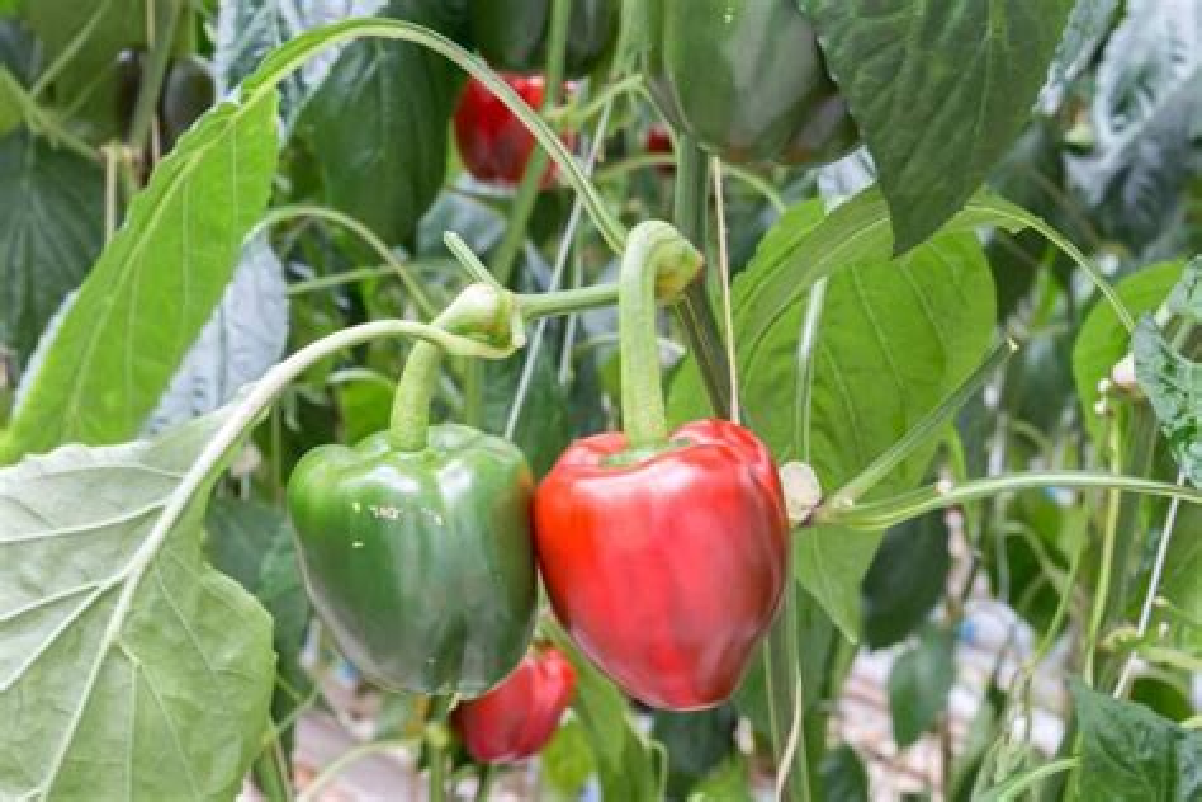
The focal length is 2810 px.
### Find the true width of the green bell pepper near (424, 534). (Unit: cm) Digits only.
7.2

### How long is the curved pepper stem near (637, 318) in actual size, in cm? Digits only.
6.8

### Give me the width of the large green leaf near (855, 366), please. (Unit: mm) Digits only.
103

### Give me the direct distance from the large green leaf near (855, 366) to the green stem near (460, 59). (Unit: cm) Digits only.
22.0

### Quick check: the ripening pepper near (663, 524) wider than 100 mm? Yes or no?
no

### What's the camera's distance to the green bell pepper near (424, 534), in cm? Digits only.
86.7

